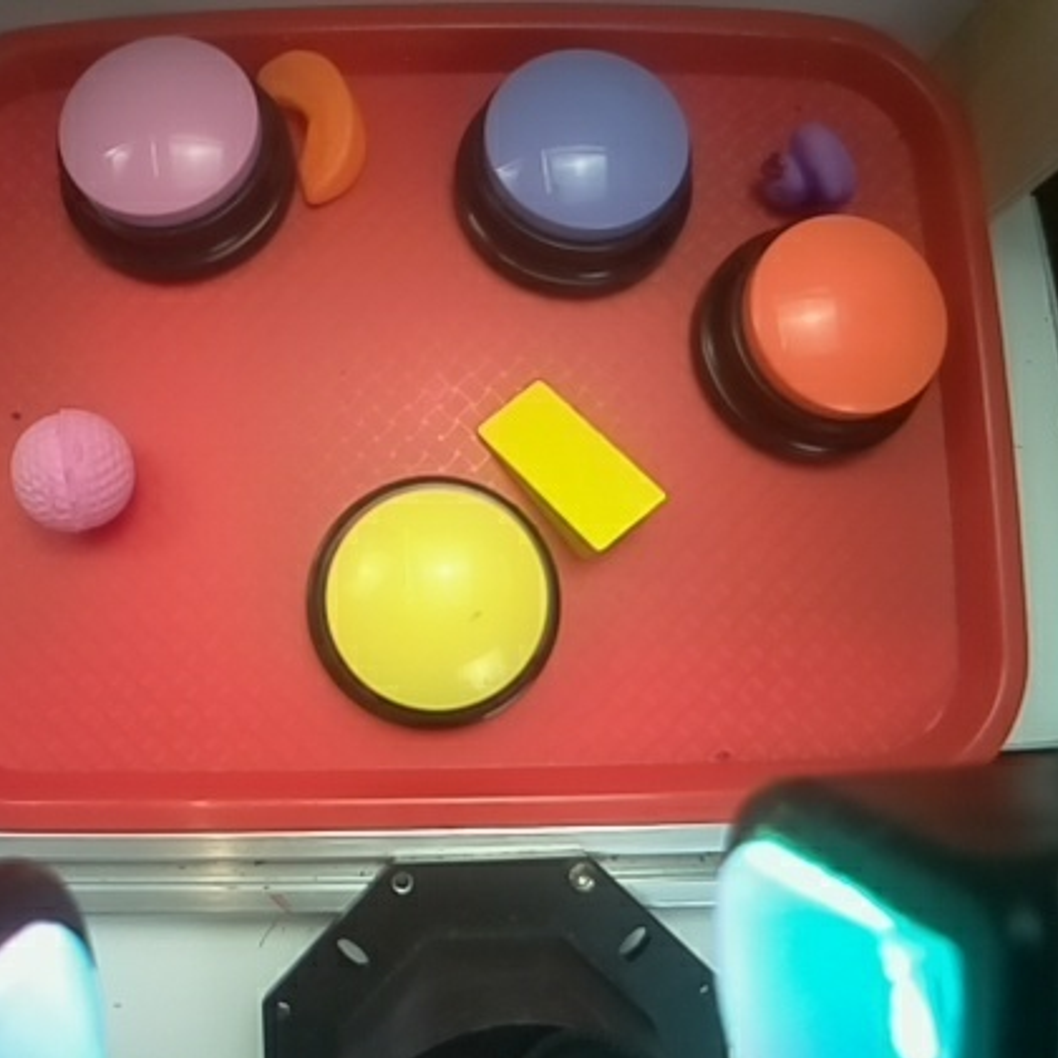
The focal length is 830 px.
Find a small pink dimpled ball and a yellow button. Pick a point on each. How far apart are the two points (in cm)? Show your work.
Small pink dimpled ball: pixel (71, 469), depth ≈ 28.6 cm
Yellow button: pixel (437, 600), depth ≈ 28.1 cm
Difference in the image plane ≈ 13.5 cm
Depth difference = 28.6 - 28.1 = 0.5 cm
Straight-line distance = √(difference in the image plane² + depth difference²) = √(13.5² + 0.5²) = 13.5 cm
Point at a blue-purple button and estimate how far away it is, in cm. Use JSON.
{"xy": [578, 157], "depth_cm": 29.2}
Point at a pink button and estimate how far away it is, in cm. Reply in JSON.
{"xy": [164, 142], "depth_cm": 28.9}
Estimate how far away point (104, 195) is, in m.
0.293
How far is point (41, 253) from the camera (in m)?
0.322
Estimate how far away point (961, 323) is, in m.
0.320
